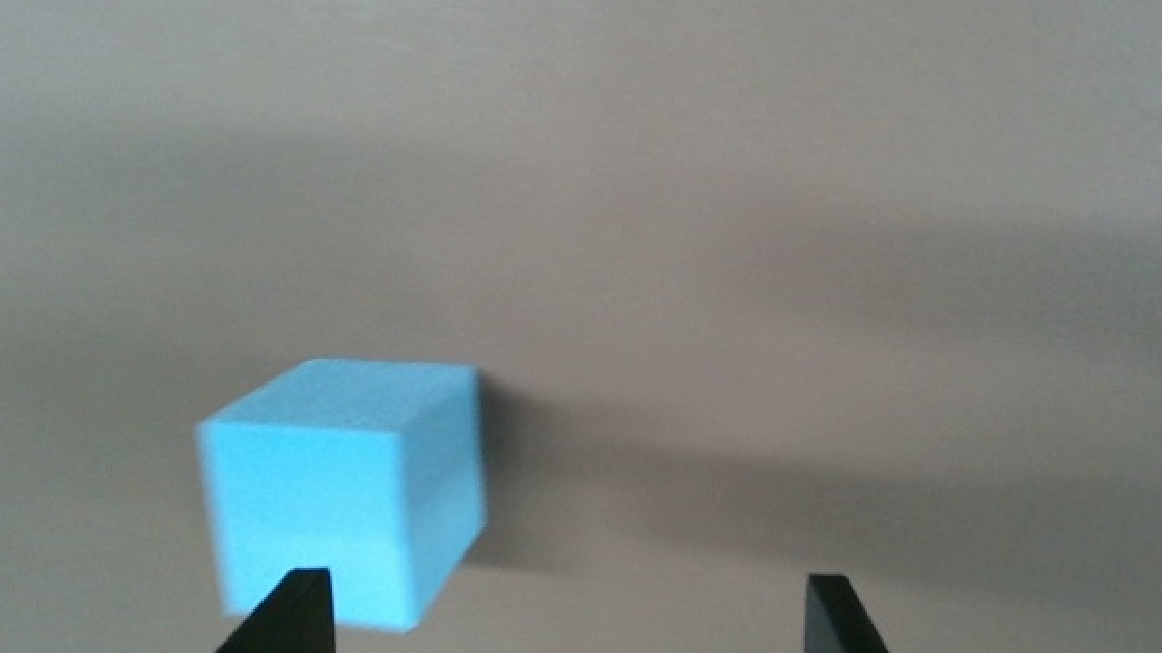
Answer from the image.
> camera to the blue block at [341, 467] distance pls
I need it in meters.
I'd say 0.218 m.
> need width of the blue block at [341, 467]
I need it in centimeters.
I'd estimate 8.5 cm.
